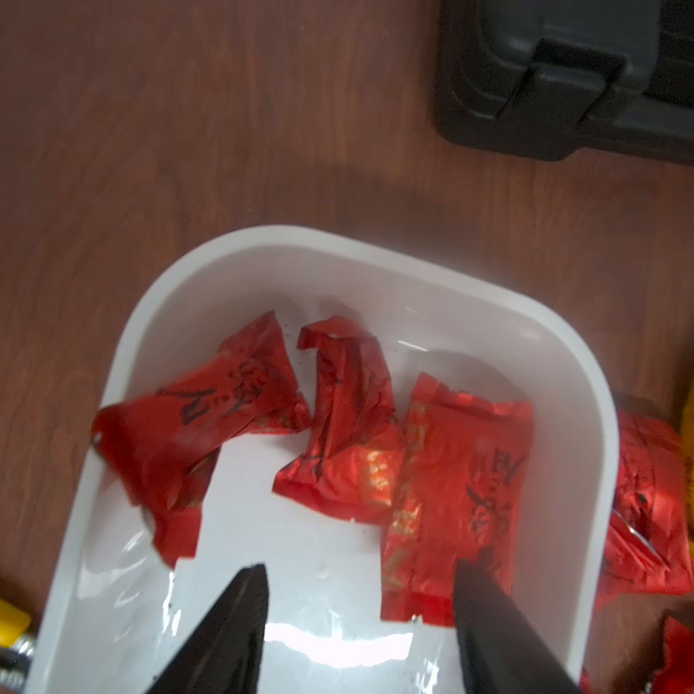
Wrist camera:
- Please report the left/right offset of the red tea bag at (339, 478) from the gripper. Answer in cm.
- It's 1 cm to the left.
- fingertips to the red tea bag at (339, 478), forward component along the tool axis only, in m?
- About 0.06 m along the axis.
